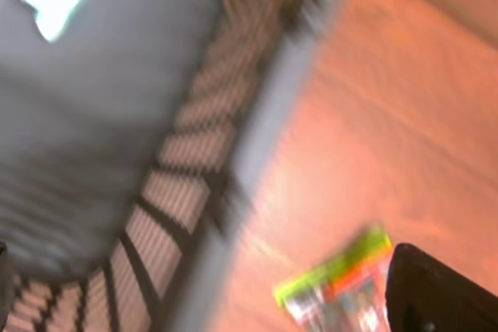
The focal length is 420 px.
Gripper-to-green packet near x=341, y=283 alignment offset, please. Round it. -> right: 17 centimeters / down: 31 centimeters
Would a 56 centimeters advance of the TCP along its approach vector fall short of the green packet near x=341, y=283? Yes or no? -> no
